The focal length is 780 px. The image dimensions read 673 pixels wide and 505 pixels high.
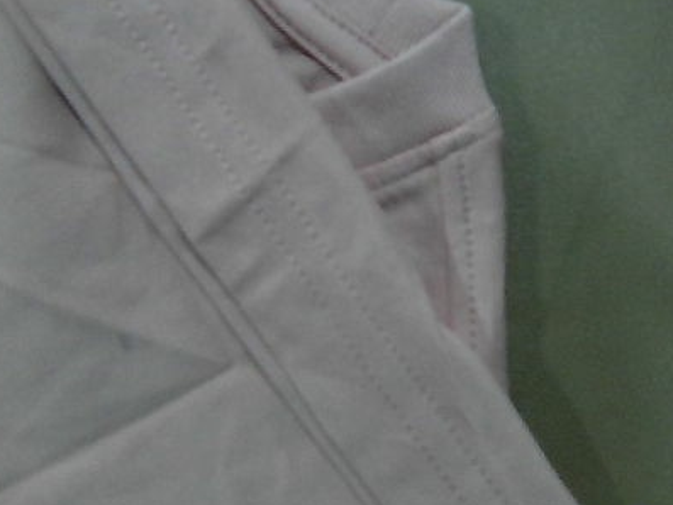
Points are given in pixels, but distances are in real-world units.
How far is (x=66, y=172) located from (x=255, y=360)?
4.9 centimetres

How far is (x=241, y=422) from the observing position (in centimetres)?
14.6

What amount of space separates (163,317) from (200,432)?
2.2cm

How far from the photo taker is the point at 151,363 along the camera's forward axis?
0.478 feet

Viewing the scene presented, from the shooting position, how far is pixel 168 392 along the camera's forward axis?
0.479 feet

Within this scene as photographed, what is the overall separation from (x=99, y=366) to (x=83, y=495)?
24mm

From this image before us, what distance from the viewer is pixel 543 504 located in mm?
142

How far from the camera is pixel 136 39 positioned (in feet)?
0.466

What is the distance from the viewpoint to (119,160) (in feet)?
0.475

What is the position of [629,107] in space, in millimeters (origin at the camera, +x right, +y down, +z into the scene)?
(55, -27, 144)

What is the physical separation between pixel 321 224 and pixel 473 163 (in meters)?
0.030

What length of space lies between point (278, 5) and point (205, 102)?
0.075 ft

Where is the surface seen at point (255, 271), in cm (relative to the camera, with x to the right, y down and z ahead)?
(-1.5, 0.3, 14.2)

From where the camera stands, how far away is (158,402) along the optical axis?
0.146 metres

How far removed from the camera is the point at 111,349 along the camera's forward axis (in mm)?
146

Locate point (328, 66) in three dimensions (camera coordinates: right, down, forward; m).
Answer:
(-0.002, -0.035, 0.146)

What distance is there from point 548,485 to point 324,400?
43 mm

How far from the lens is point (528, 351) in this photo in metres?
0.145
